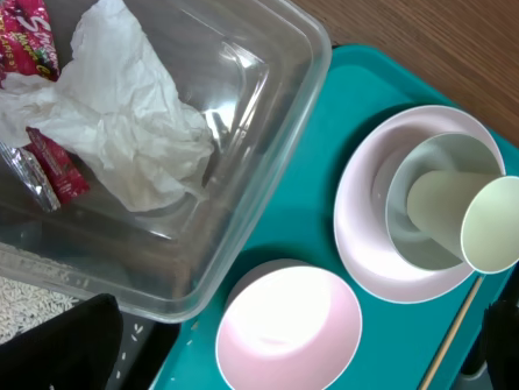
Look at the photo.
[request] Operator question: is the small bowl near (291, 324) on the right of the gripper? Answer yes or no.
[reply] No.
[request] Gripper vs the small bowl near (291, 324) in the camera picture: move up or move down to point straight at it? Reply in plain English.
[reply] To line up on the small bowl near (291, 324), the camera view shows the gripper should go down.
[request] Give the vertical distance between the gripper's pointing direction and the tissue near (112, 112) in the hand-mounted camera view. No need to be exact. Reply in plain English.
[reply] Seen from the wrist camera, the tissue near (112, 112) sits off the gripper axis vertically, at 6mm up.
